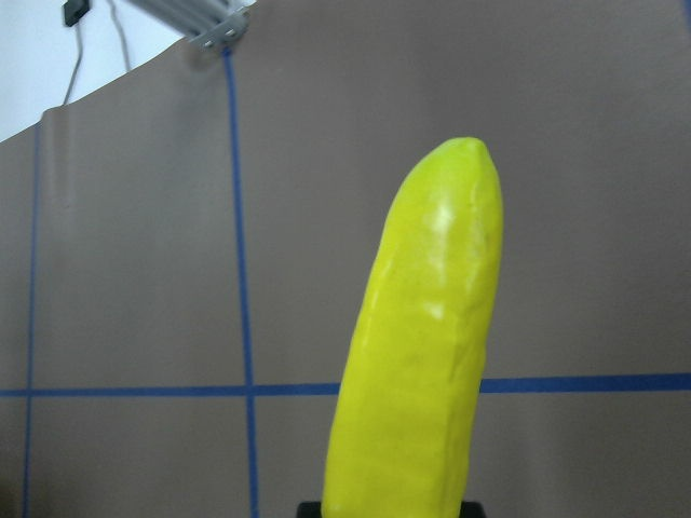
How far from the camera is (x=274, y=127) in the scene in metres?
0.492

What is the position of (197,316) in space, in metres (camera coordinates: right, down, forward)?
(-0.155, 0.062, 0.517)

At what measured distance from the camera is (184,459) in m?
0.501

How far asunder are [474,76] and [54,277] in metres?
0.594

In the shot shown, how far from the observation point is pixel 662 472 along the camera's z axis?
29.4 cm

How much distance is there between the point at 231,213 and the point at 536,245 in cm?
30.0

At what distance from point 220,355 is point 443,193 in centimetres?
39.8

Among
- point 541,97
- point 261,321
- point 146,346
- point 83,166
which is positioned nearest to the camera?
point 541,97

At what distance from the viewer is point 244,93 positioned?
0.520 metres

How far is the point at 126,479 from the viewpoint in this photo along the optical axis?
0.544m

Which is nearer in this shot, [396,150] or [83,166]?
[396,150]

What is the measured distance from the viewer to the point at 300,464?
16.84 inches

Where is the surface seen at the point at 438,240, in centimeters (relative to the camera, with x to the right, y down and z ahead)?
(2.6, -0.5, 13.9)

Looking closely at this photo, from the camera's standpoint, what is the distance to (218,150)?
0.531m

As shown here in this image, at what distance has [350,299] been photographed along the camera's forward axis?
16.63 inches

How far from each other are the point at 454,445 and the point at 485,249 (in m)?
0.053

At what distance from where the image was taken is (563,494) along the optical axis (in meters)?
0.320

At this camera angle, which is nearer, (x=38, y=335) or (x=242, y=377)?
(x=242, y=377)

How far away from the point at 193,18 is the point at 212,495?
1.539ft

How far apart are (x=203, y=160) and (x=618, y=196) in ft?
1.322

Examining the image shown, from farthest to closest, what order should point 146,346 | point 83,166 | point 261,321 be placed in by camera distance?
point 83,166 → point 146,346 → point 261,321

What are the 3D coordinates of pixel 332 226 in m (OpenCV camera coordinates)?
(-0.012, -0.028, 0.442)

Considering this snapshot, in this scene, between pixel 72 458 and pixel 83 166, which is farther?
pixel 83 166
